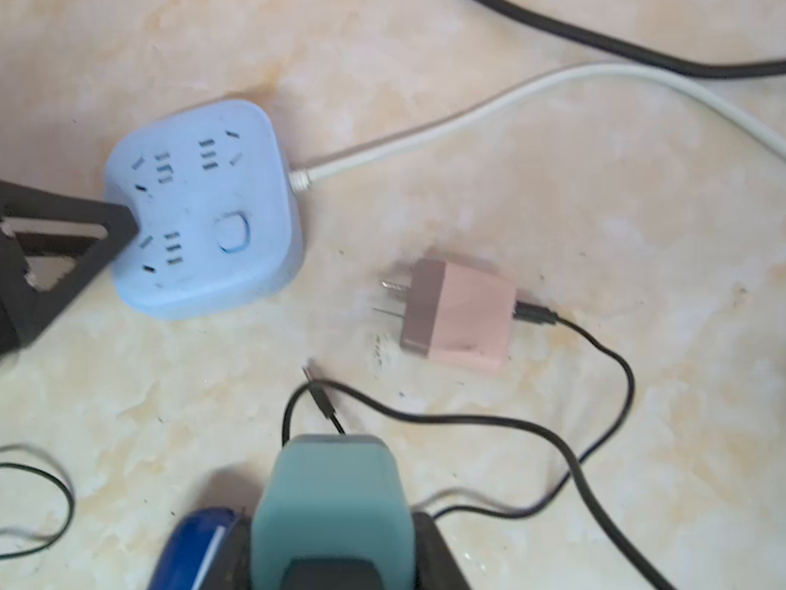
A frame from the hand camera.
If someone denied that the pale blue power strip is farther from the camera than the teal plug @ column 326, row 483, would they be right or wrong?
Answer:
wrong
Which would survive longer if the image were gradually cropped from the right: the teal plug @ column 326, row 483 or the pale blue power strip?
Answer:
the pale blue power strip
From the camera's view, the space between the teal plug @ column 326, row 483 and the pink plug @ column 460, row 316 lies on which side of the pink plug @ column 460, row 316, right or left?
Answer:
left
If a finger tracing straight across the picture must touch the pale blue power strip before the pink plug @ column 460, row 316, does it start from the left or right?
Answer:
left
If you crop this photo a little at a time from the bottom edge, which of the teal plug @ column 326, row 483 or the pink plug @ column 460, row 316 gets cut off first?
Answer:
the teal plug
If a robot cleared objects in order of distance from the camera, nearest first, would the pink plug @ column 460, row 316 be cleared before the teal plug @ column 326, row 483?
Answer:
no
